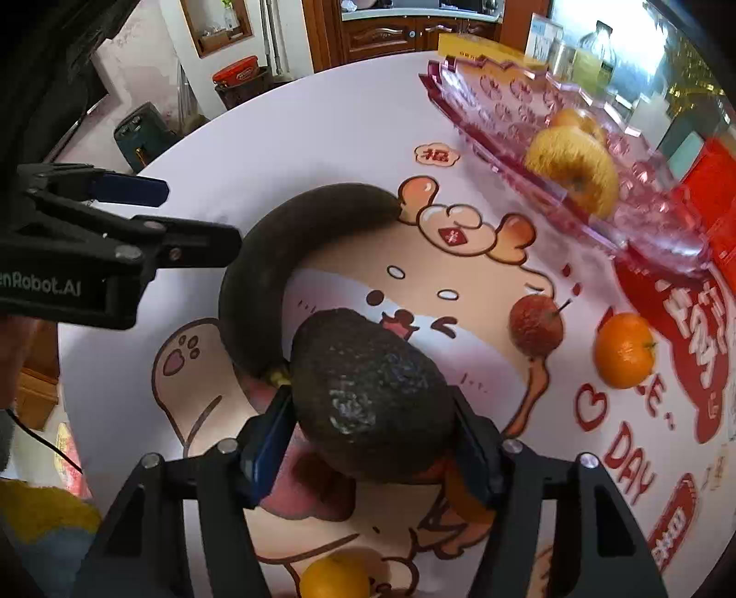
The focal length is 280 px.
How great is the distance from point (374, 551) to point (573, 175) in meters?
0.24

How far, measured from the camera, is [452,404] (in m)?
0.10

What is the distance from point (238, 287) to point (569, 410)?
0.630 feet

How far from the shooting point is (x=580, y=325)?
142 mm

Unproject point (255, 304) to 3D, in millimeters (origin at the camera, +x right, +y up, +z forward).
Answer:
(-55, 6, 129)

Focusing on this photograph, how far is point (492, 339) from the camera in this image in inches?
5.59

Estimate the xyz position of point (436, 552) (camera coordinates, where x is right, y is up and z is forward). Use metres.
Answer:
(0.034, -0.119, 0.102)

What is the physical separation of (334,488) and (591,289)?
20.3 cm

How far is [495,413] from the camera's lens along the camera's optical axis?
128 mm

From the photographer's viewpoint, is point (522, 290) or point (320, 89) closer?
point (522, 290)

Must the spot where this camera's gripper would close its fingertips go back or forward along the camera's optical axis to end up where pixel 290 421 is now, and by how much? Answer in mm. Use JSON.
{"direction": "back", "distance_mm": 31}

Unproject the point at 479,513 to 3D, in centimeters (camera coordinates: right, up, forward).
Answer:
(4.7, -8.4, 9.2)

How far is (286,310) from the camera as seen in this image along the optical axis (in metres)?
0.15

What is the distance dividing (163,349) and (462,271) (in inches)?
7.77

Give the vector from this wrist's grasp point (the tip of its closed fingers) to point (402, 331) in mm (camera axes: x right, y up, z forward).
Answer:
(17, 29, 17)

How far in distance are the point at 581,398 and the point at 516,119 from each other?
0.26 metres

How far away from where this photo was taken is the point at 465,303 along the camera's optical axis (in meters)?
0.15

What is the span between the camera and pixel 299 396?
0.10m

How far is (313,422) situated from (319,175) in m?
0.18

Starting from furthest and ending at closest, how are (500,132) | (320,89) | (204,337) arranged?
(320,89)
(500,132)
(204,337)

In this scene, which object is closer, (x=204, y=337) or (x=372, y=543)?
(x=372, y=543)

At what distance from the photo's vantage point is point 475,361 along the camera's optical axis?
138 mm

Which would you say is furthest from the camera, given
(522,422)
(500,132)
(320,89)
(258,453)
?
(320,89)

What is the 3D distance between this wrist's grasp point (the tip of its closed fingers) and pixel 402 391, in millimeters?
45

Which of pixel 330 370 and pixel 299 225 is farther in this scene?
pixel 299 225

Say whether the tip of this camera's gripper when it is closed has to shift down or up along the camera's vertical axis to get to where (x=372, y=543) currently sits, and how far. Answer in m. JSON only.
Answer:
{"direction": "down", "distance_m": 0.076}

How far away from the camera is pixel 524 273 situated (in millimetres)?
157
